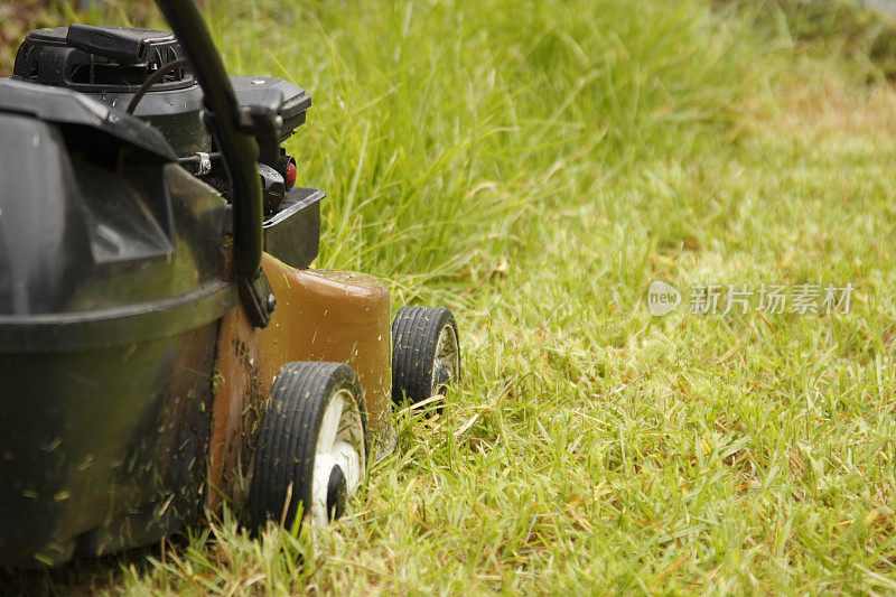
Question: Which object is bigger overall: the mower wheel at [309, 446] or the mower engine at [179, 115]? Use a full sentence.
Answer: Of the mower wheel at [309, 446] and the mower engine at [179, 115], the object with the longer maximum extent is the mower engine.

